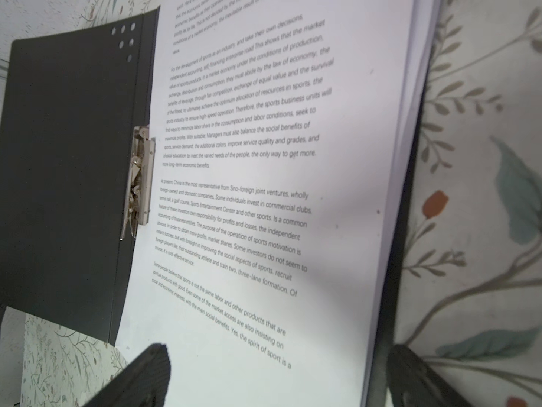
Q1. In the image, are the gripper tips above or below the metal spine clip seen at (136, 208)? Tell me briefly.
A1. In the image, the gripper tips are below the metal spine clip seen at (136, 208).

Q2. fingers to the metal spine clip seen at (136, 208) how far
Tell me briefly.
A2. 194 millimeters in a straight line.

